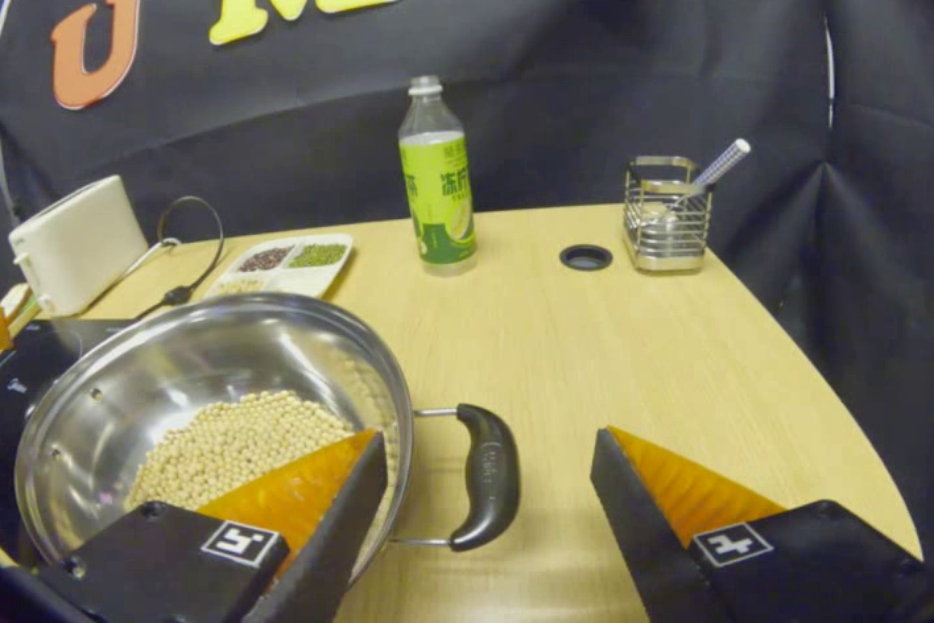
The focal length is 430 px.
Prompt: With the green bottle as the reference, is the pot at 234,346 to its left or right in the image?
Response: left

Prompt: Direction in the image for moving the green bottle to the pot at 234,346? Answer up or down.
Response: down

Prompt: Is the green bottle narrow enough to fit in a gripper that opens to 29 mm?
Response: Nope

